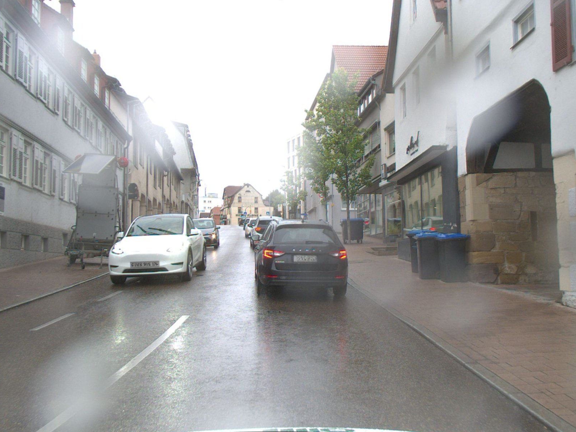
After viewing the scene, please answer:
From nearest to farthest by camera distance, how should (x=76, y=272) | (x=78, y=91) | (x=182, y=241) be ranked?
(x=182, y=241) → (x=76, y=272) → (x=78, y=91)

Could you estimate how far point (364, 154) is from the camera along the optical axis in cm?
3544

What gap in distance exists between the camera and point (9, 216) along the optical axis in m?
17.1

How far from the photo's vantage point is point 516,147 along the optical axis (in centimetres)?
1424

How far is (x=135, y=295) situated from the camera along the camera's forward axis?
11.9 m

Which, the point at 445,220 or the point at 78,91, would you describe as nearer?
the point at 445,220

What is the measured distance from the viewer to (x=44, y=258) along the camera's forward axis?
20.1m

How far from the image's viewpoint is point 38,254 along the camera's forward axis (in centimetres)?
1958

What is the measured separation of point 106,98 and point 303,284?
25.0m

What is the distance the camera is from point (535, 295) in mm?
10636

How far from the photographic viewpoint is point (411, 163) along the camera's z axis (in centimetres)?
1705

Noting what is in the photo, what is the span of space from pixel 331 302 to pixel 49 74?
1509 centimetres

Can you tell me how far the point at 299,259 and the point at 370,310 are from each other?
1560 mm

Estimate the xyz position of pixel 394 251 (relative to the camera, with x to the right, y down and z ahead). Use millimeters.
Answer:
(4186, 1308, 22873)

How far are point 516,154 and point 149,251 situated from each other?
9.14m

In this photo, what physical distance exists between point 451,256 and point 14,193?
12.7m

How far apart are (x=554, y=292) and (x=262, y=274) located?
18.4 ft

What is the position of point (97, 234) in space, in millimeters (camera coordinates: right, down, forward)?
(-6284, 579, 19029)

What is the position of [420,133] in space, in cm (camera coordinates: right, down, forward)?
(387, -232, 1710)

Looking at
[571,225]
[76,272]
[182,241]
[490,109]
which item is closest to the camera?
[571,225]

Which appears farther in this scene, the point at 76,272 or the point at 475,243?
the point at 76,272

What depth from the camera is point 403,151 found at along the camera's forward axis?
19093 millimetres

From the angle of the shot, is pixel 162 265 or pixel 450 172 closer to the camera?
pixel 162 265
